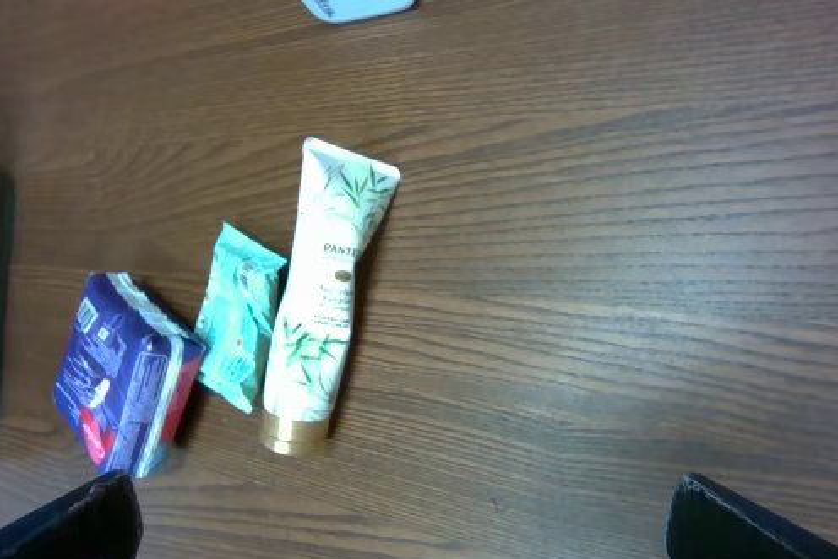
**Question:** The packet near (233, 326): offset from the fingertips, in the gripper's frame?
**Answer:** Left: 13.1 cm, down: 12.3 cm, forward: 30.6 cm.

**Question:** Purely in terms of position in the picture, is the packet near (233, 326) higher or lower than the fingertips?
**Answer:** Higher.

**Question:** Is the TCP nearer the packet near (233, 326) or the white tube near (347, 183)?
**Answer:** The white tube.

